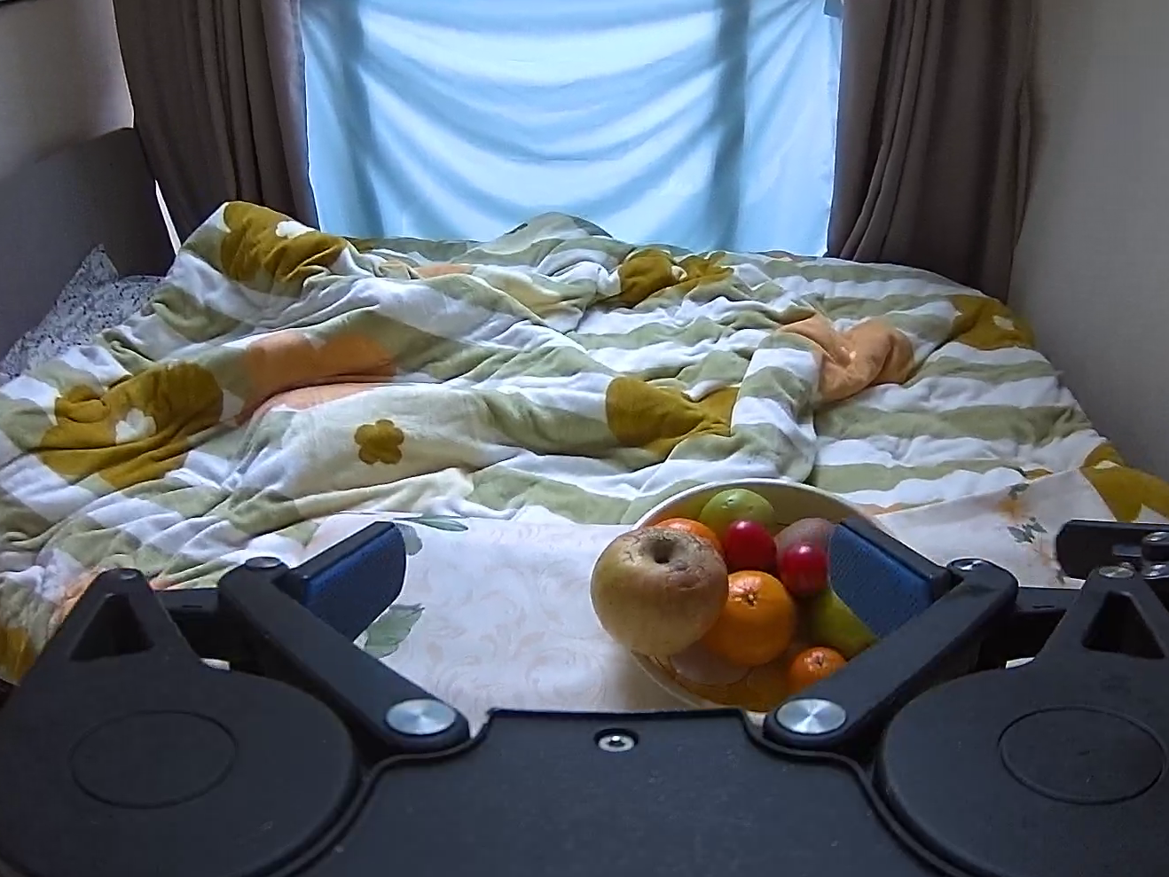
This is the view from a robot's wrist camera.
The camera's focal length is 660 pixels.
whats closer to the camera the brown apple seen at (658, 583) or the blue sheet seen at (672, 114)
the brown apple
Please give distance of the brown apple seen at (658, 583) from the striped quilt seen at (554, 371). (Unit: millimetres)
614 mm
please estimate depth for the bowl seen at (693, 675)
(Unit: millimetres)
350 mm
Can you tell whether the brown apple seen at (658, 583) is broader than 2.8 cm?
yes
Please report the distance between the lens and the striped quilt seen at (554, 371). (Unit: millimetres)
903 mm
